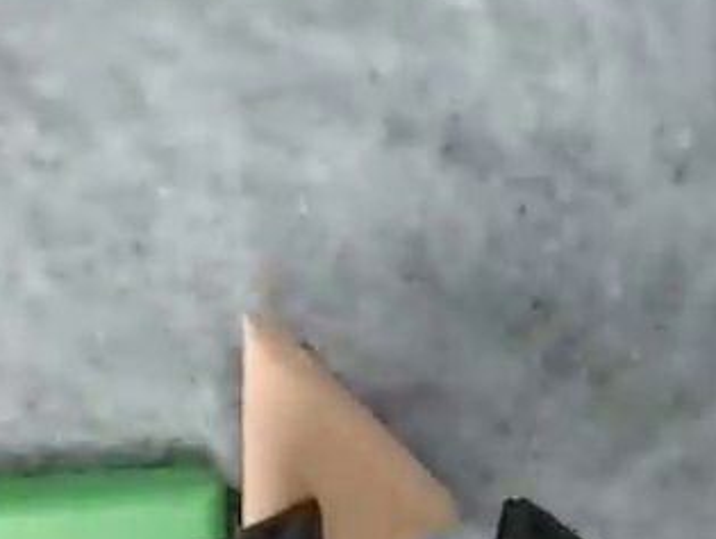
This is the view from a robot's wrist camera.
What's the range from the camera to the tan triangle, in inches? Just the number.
4.6
